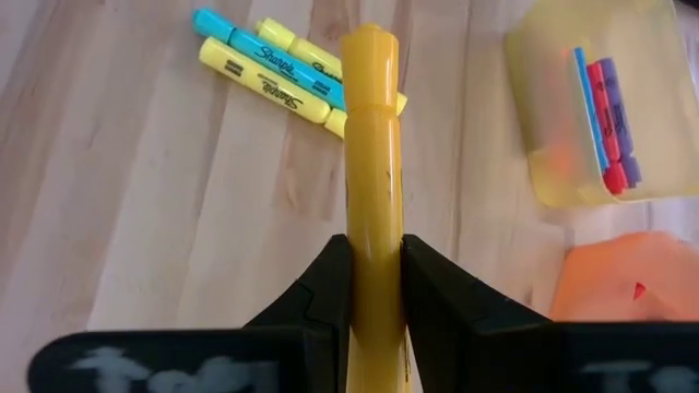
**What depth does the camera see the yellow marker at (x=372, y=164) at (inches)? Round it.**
4 in from the camera.

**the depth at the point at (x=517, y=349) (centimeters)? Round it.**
Looks like 5 cm.

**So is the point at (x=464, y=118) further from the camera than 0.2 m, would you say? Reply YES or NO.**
YES.

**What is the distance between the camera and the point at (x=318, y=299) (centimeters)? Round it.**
That's 7 cm.

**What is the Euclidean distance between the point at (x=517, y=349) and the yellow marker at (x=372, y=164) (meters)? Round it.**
approx 0.06 m

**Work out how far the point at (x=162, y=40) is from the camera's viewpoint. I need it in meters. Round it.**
Roughly 0.24 m.

